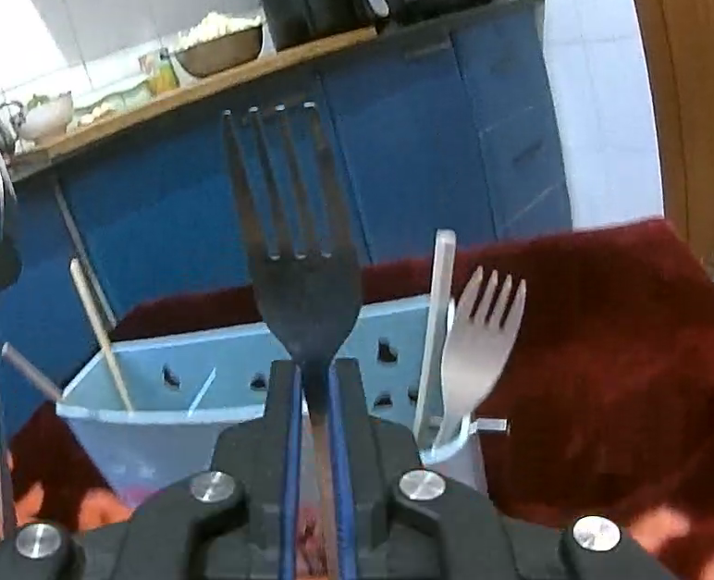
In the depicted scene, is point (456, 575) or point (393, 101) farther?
point (393, 101)

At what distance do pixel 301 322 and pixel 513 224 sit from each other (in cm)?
129.1

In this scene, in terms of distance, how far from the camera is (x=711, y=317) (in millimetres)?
320

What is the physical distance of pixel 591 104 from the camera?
135.6cm

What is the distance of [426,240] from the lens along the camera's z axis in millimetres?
1140

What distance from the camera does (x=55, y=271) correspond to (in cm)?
66.7

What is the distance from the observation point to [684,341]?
30.8cm

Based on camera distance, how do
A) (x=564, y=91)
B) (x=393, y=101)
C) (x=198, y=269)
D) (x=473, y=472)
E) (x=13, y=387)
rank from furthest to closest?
(x=564, y=91) → (x=393, y=101) → (x=198, y=269) → (x=13, y=387) → (x=473, y=472)

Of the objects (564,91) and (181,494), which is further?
(564,91)

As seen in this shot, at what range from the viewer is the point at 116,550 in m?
0.072

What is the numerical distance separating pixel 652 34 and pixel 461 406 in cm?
129.5

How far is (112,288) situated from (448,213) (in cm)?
70.6

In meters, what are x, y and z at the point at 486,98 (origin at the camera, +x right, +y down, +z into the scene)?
(0.299, -0.424, 1.207)

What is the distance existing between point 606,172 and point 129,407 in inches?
56.90

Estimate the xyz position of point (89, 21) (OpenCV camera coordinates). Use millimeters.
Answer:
(-589, -587, 1053)

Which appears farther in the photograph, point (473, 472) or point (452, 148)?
point (452, 148)

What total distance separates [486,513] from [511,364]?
298 millimetres

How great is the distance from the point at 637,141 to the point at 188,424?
56.04 inches

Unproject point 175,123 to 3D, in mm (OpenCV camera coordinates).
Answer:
(-254, -231, 743)

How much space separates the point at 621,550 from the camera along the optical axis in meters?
0.069

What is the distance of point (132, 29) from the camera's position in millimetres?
1124

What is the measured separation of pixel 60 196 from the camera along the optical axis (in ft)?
2.149

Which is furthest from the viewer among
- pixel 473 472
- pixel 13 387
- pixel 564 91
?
pixel 564 91
